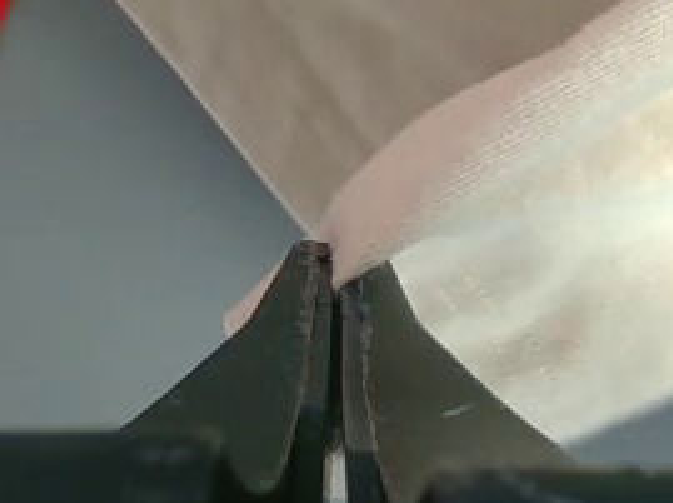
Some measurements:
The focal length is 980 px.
<question>At what distance from the camera does the spot at [323, 389] appear? In centimeters, please. Roughly is fine.</question>
<answer>The depth is 9 centimeters.</answer>
<question>What's the range from the camera to the spot at [61, 58]? In centimeters, please. Roughly is fine.</question>
<answer>22 centimeters.</answer>
<question>Is the spot at [374, 409] nearer to the camera than the spot at [108, 336], or the other way round?</question>
<answer>The spot at [374, 409].</answer>
<question>How far does the spot at [641, 176] lie from the point of view of this shot? In centimeters, please. Roughly is fine.</question>
<answer>About 17 centimeters.</answer>
<question>What depth would a depth sensor at the camera report for the spot at [13, 371]? In centimeters, please. Roughly is fine.</question>
<answer>Somewhere near 27 centimeters.</answer>
<question>Check: the spot at [589, 163] nearer than 33 centimeters to camera?</question>
<answer>yes</answer>
